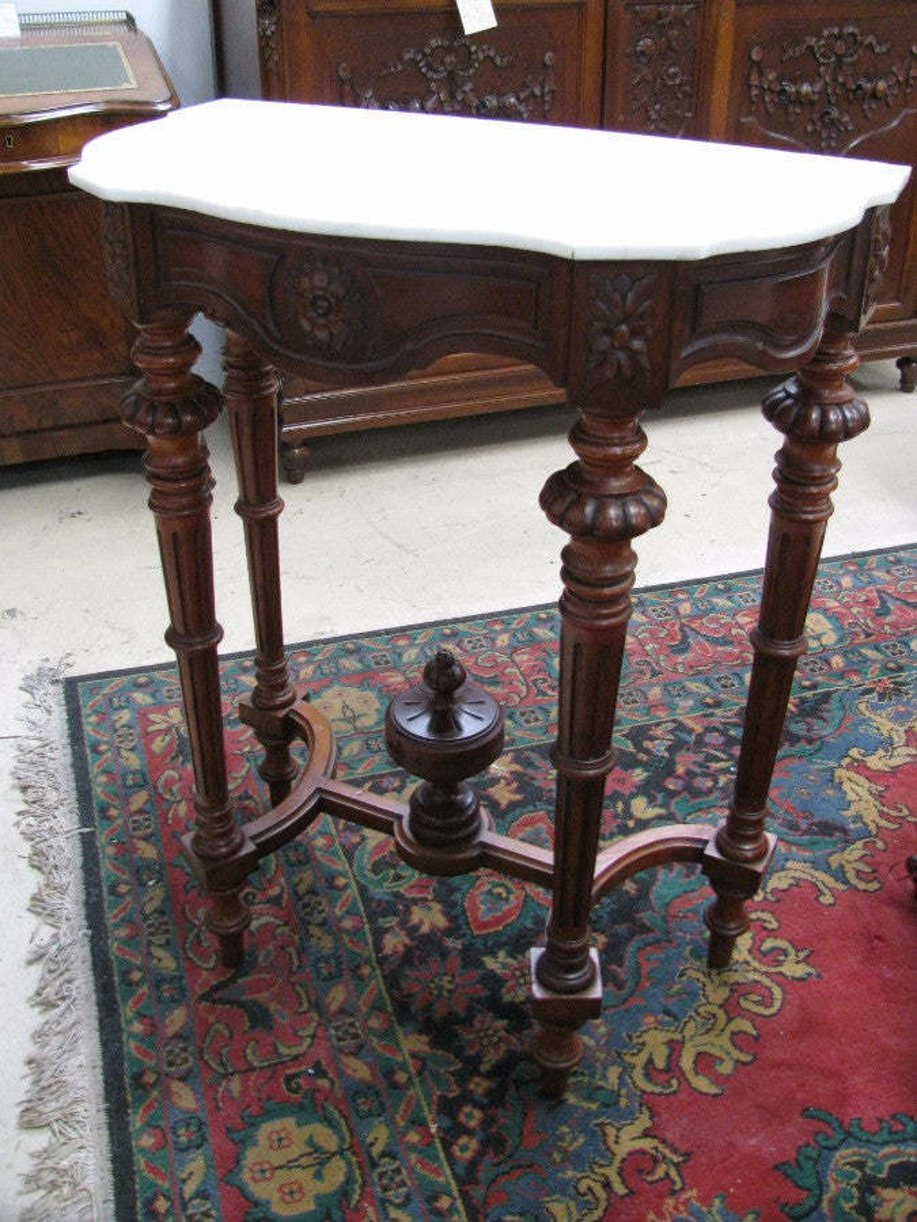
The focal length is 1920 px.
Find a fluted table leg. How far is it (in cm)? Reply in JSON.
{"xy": [587, 710], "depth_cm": 165.1}
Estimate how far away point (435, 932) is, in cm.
202.1
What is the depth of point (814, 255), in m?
1.555
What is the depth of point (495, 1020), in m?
1.907
